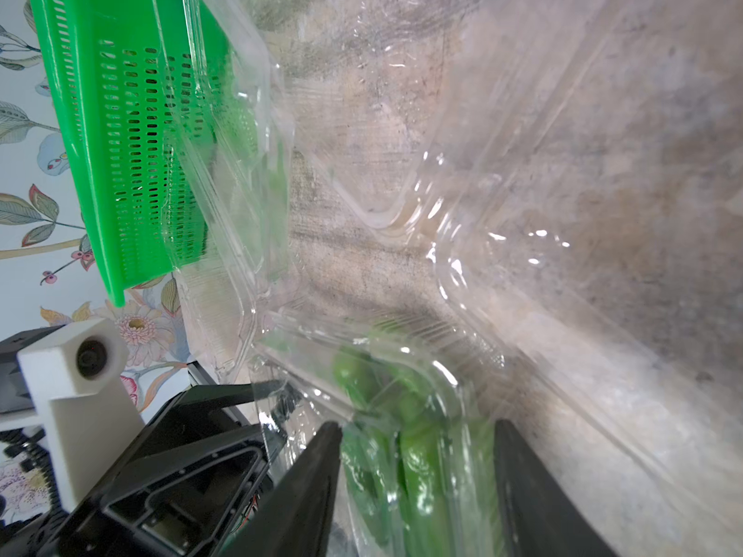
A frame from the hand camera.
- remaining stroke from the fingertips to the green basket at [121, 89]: 19.8 cm.
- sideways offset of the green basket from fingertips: 22.2 cm to the left.
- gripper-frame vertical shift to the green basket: 9.4 cm up.
